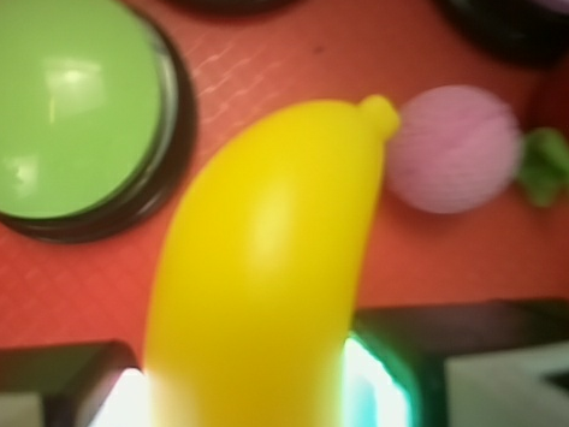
The spot at pixel (555, 178) appears at a camera distance of 0.15 m.
Ranking the spot at pixel (309, 61) and the spot at pixel (118, 158) by depth, the farther comes out as the spot at pixel (309, 61).
The camera sees the spot at pixel (520, 55) at a depth of 0.16 m.
Comparing the spot at pixel (33, 100) and the spot at pixel (255, 73), the more distant object is the spot at pixel (255, 73).
The scene depth at the spot at pixel (83, 231) is 0.13 m.
The real-world distance between the spot at pixel (520, 55) and the spot at pixel (555, 178) is approximately 0.05 m.
